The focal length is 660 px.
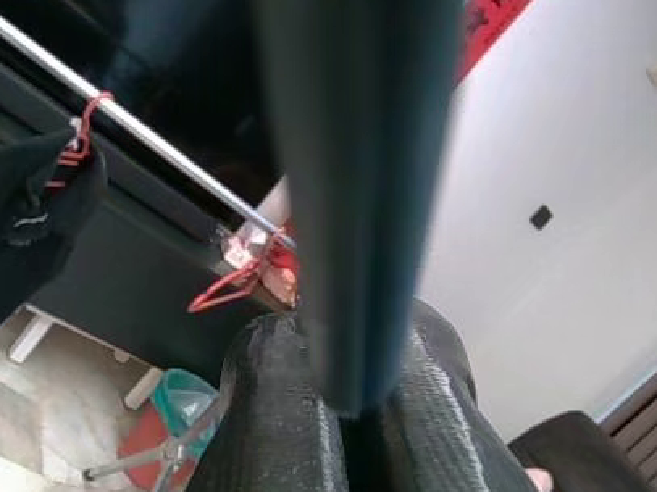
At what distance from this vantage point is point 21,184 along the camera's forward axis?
92.4 centimetres

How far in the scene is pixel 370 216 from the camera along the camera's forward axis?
0.188ft

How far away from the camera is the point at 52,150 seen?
3.044ft

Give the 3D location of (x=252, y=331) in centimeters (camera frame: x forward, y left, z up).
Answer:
(8.5, 1.0, -1.1)

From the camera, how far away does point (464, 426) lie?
0.06m

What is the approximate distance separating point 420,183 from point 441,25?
13mm

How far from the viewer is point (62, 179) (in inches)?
39.23

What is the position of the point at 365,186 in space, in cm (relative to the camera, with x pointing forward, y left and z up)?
(5.6, -0.3, 0.5)

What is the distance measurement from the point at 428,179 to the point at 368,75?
0.01 metres

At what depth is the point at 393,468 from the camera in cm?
6.0

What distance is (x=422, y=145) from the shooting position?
0.06m

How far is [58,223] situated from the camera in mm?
1003

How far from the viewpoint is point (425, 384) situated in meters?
0.07

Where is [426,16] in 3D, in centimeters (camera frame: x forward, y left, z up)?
(4.9, -0.7, 1.6)

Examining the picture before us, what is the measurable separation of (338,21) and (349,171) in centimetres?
1.2
